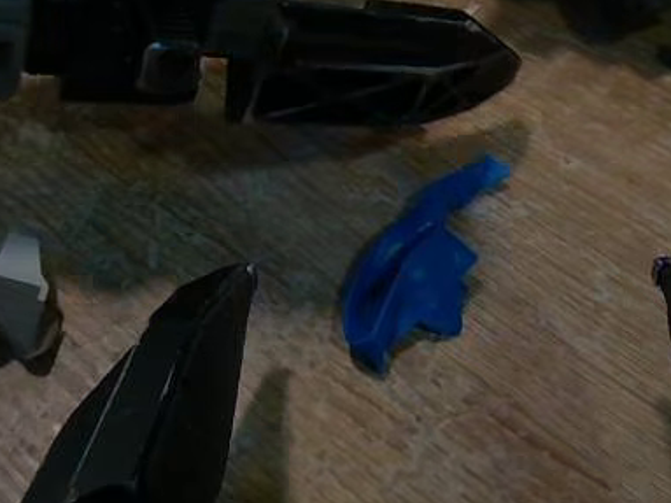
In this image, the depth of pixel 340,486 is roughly 5.0 inches.
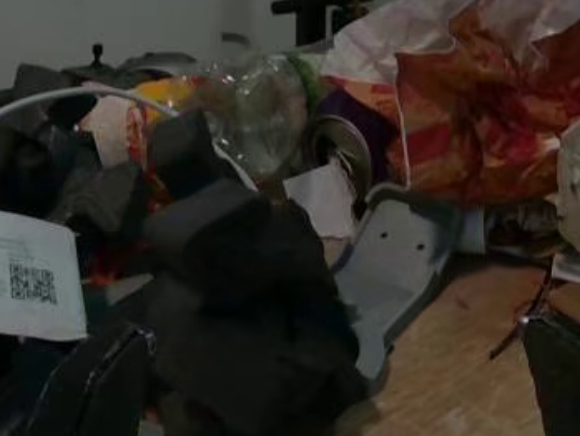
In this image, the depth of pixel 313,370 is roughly 8.0 inches.
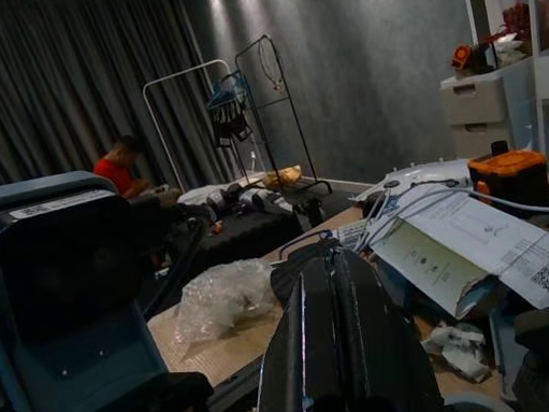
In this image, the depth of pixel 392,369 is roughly 2.7 inches.
